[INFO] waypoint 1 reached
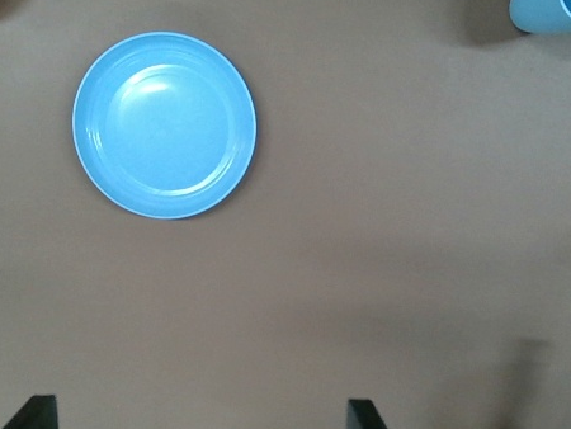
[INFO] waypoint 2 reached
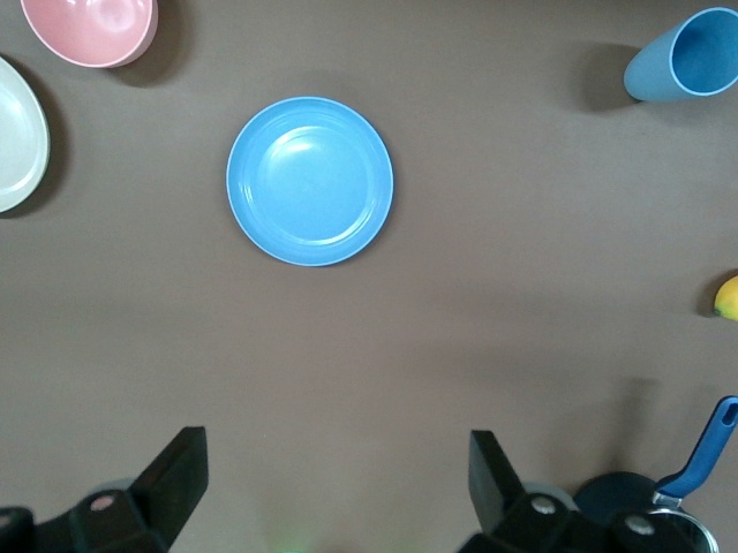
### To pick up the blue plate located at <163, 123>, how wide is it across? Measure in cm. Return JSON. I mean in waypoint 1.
{"answer_cm": 20.1}

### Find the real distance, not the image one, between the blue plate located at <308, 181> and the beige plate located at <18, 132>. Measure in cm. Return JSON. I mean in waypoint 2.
{"answer_cm": 35.5}

